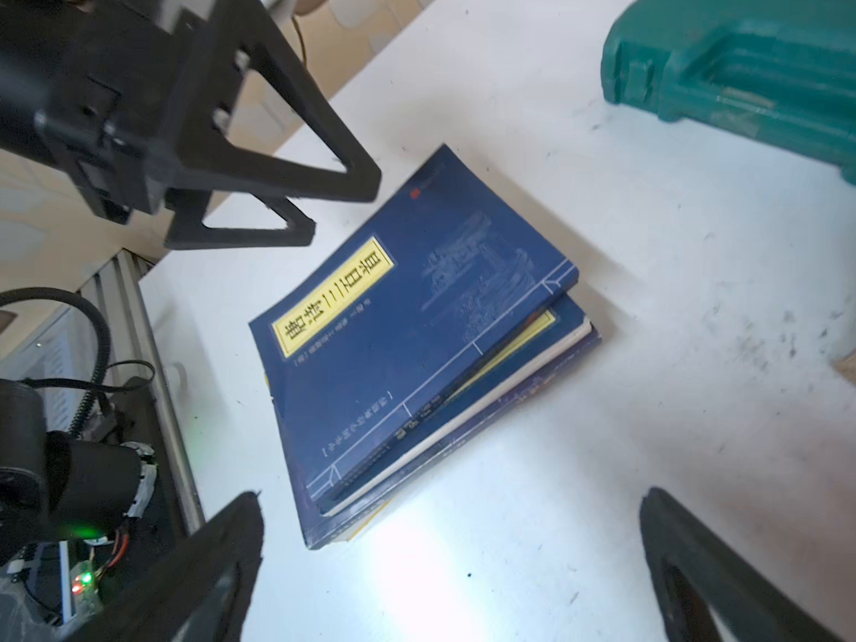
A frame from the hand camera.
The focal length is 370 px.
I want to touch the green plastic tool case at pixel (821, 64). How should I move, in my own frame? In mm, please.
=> right 215 mm, up 107 mm, forward 188 mm
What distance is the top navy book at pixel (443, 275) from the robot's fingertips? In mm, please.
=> around 150 mm
